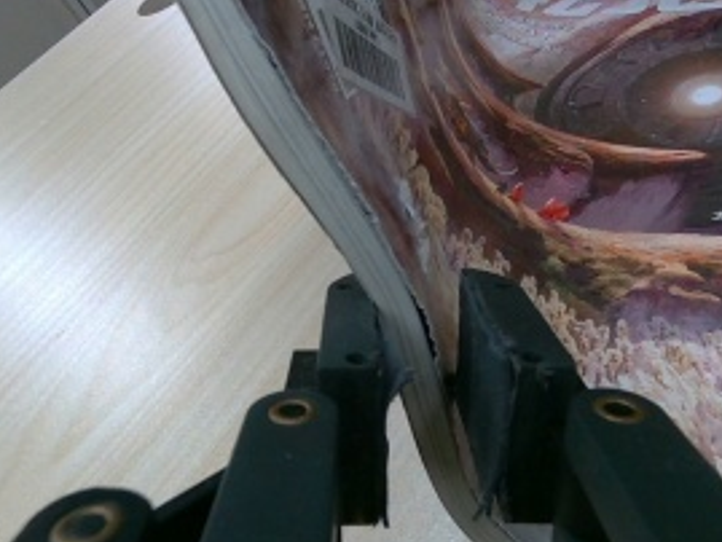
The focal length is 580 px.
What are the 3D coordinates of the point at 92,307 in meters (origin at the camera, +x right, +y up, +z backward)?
(-0.111, -0.015, -0.243)

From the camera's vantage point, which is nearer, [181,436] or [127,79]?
[181,436]

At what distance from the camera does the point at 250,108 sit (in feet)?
0.247

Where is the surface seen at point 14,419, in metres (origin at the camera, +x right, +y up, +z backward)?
(-0.129, -0.056, -0.218)

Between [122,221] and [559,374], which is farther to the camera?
[122,221]

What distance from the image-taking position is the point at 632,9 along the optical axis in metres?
0.216

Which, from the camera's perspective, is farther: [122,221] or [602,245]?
[122,221]

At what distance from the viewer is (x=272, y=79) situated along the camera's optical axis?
74 millimetres

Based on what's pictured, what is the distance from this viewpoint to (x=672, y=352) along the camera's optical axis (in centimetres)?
12.1

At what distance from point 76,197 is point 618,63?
0.862 feet

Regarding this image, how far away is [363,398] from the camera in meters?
0.075

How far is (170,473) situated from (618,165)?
165 millimetres

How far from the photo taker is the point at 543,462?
76 mm

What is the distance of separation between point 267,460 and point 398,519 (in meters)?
0.096

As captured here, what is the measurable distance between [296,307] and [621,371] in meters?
0.110

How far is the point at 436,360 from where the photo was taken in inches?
3.52

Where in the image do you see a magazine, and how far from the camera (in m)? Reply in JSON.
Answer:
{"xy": [634, 156], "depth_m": 0.175}

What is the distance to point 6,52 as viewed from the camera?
1286 mm
